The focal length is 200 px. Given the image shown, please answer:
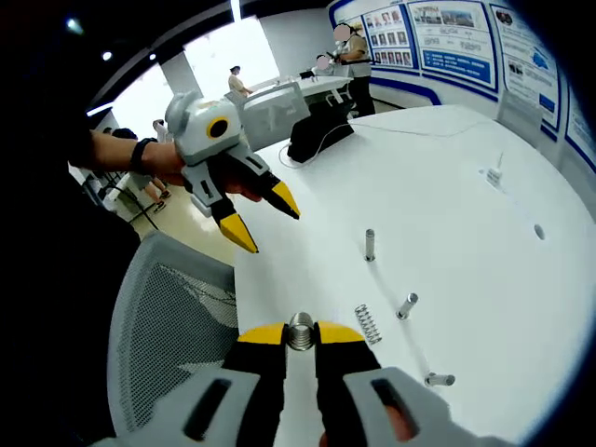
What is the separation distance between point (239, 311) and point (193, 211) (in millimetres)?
2218

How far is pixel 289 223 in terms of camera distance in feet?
1.204

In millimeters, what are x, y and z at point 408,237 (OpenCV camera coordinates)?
(167, 12, 275)

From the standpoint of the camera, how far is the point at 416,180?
35.0 cm

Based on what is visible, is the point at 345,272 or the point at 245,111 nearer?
the point at 345,272

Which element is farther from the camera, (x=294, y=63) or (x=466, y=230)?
(x=294, y=63)

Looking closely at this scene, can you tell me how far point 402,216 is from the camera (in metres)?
0.304

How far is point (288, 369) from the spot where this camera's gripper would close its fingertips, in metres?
0.135

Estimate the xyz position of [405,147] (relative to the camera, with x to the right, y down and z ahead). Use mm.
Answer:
(277, -221, 438)

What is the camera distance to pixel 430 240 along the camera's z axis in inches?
10.19

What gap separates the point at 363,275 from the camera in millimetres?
260

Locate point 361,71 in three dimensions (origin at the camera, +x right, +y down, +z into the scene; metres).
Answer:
(0.645, -1.707, 1.515)

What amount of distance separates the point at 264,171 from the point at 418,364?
0.983 ft

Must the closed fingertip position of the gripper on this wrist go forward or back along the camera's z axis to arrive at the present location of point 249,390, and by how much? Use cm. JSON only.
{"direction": "back", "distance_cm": 8.1}

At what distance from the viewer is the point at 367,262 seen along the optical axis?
0.271m

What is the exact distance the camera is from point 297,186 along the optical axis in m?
0.438

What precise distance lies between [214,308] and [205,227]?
173.5 centimetres

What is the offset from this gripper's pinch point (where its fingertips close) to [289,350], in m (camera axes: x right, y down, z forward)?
(-0.020, 0.092, 0.092)

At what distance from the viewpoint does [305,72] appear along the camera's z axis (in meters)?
2.388

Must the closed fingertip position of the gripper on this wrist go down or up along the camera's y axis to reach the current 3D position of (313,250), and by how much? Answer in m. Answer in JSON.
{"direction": "up", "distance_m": 0.029}

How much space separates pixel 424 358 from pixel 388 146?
1.602 feet

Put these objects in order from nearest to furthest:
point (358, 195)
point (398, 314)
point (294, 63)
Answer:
point (398, 314)
point (358, 195)
point (294, 63)

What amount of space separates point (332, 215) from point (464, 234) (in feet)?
0.787

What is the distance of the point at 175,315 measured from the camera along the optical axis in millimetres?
227

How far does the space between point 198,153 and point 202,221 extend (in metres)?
1.973

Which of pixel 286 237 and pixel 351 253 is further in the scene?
pixel 286 237

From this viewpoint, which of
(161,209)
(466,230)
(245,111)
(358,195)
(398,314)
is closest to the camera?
(398,314)
